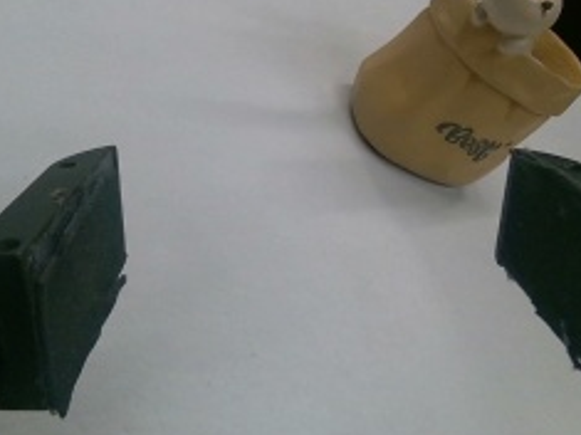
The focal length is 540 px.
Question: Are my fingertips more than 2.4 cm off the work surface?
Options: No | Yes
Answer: Yes

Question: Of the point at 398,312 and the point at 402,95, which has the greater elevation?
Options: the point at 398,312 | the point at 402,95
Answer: the point at 402,95

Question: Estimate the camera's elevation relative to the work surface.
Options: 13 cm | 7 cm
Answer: 13 cm

